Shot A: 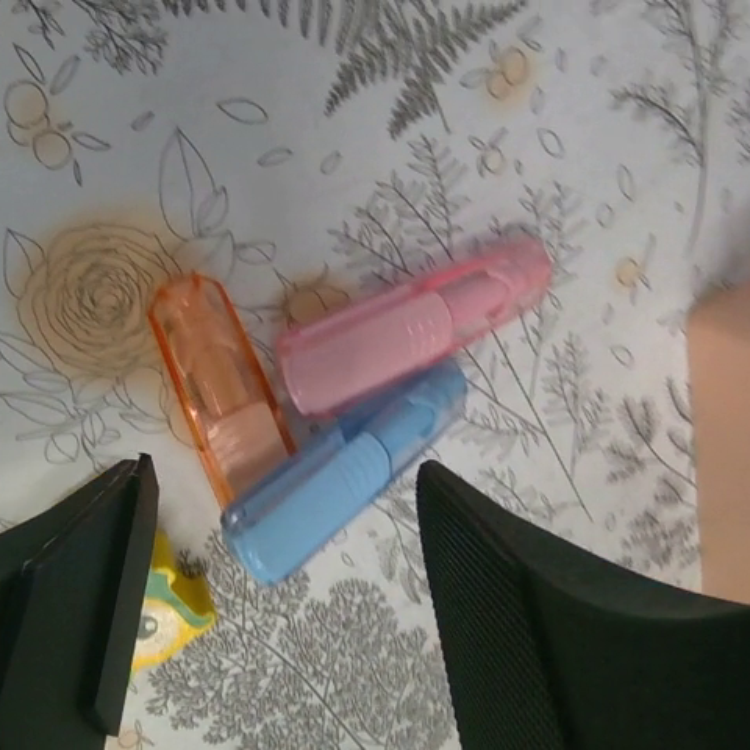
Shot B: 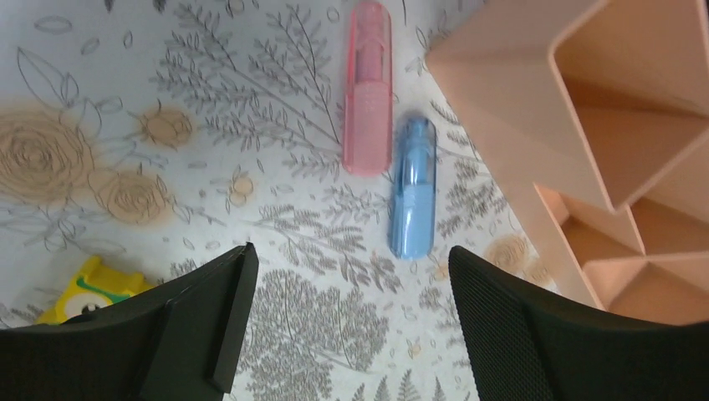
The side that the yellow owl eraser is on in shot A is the left.
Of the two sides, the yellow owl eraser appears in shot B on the left.
